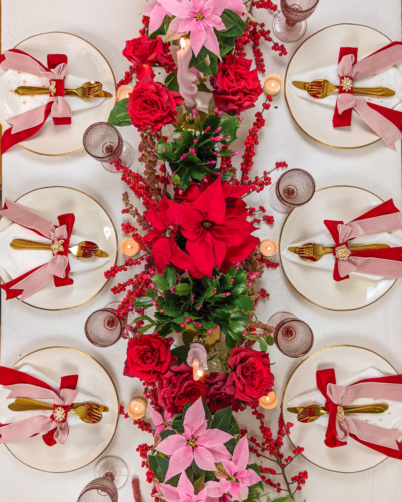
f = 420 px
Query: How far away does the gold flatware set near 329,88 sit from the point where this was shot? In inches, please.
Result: 35.1 in
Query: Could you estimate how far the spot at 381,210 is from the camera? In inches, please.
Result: 35.1 in
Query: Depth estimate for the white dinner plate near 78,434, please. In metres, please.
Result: 0.903 m
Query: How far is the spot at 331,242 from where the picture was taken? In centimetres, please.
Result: 89.9 cm
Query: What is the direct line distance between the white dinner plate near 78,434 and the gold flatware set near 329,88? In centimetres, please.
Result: 91.4 cm
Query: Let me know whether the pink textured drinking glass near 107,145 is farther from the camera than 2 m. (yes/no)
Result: no
